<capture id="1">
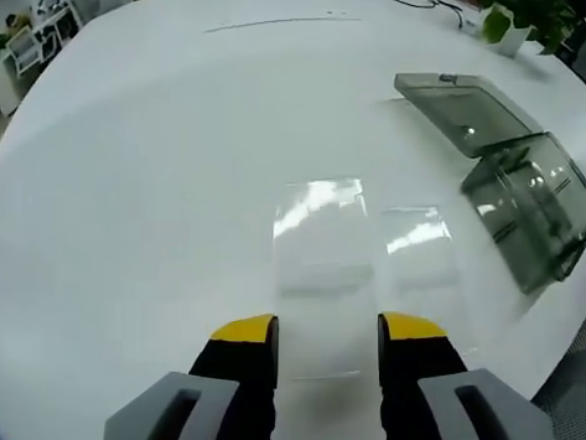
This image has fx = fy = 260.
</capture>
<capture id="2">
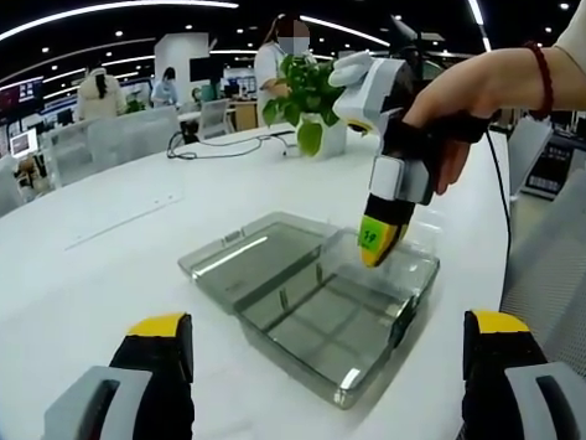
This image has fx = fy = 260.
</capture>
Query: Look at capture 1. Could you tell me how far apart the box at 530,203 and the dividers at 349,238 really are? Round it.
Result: 20 cm
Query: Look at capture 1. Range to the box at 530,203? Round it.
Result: 18 cm
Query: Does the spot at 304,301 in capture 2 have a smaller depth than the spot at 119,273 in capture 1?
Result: No
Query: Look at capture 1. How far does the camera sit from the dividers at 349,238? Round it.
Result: 17 cm
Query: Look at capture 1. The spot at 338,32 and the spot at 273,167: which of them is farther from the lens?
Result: The spot at 338,32
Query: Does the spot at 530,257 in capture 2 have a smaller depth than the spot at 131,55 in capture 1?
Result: Yes
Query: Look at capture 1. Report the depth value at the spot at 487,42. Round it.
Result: 40 cm
